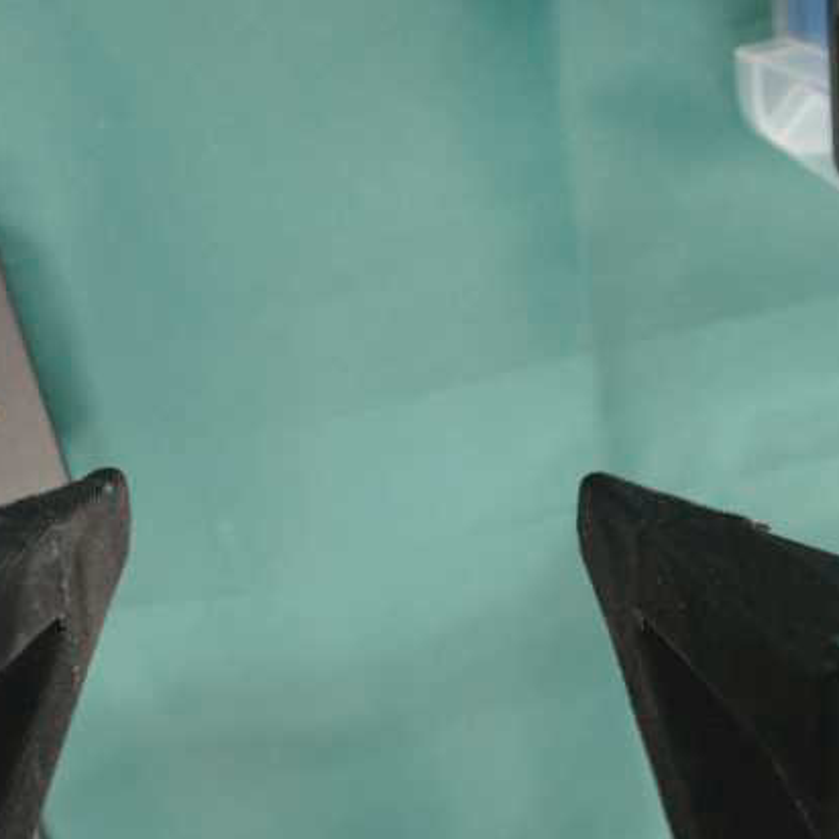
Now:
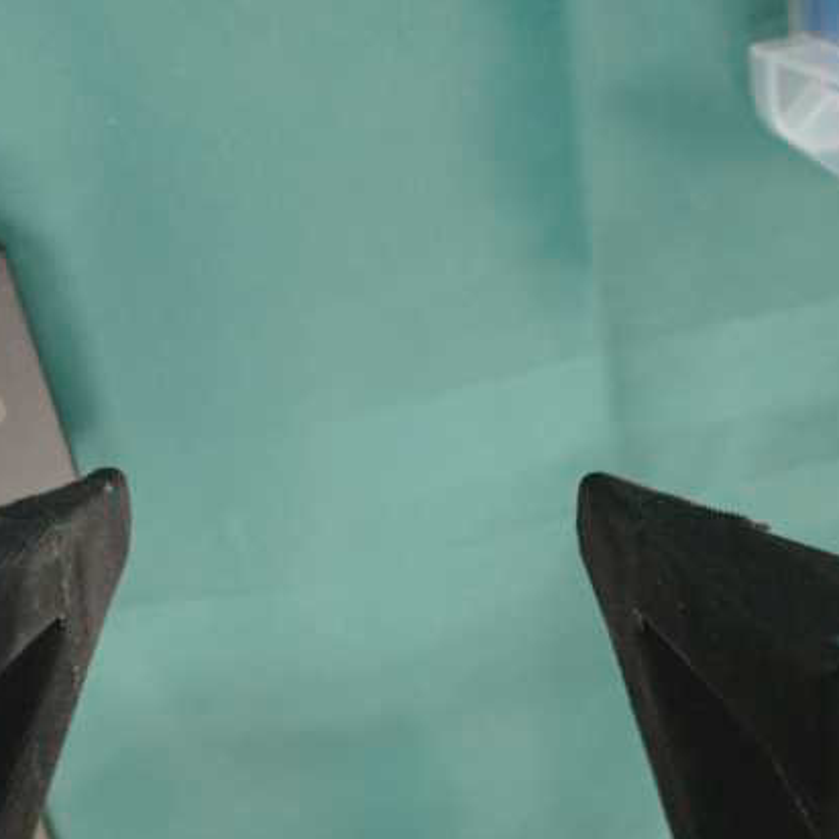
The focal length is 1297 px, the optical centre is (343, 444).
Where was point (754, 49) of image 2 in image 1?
[739, 52]
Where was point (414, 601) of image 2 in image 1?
[404, 601]
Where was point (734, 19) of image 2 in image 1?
[719, 22]
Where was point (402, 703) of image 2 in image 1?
[392, 703]
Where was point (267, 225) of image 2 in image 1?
[257, 226]
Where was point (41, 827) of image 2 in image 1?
[37, 829]
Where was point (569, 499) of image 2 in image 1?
[561, 499]
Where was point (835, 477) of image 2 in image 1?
[822, 476]
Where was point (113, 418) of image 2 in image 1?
[103, 420]
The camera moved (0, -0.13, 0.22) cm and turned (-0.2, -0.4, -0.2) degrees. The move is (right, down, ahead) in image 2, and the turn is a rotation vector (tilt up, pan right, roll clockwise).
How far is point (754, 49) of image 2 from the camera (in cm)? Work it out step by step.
Match in image 1: (739, 52)
Lens distortion: small
With the camera's turn undone = (739, 52) rotated by (0.2, 0.4, 0.2) degrees = (751, 48)
Shift in x = 751 - 754 = -3 px, too small to triangulate
Depth ≈ 39.7 cm
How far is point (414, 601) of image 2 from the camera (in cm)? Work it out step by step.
Match in image 1: (404, 601)
Lens distortion: small
With the camera's turn undone = (404, 601) rotated by (0.2, 0.4, 0.2) degrees = (413, 597)
Shift in y = 597 - 601 = -4 px, too small to triangulate
Depth ≈ 48.2 cm
